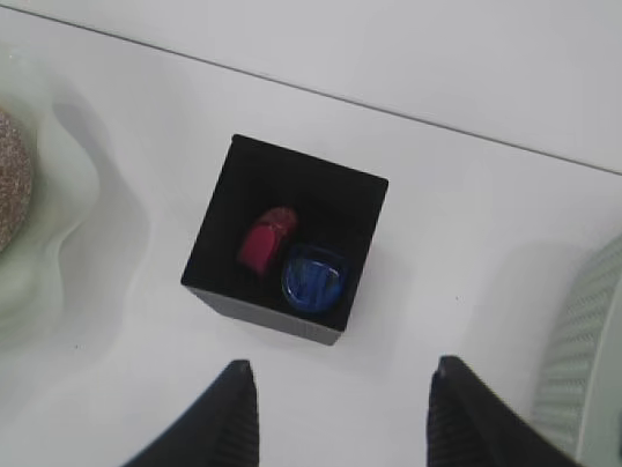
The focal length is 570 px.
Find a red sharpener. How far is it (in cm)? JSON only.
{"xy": [265, 242], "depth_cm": 28.3}
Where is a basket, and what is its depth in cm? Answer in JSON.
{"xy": [599, 335], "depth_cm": 25.1}
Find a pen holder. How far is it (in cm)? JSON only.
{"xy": [223, 191], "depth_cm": 24.3}
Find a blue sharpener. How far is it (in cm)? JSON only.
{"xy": [313, 280], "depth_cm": 31.5}
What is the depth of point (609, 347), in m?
0.337
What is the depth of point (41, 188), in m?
0.331
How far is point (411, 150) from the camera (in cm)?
36.0
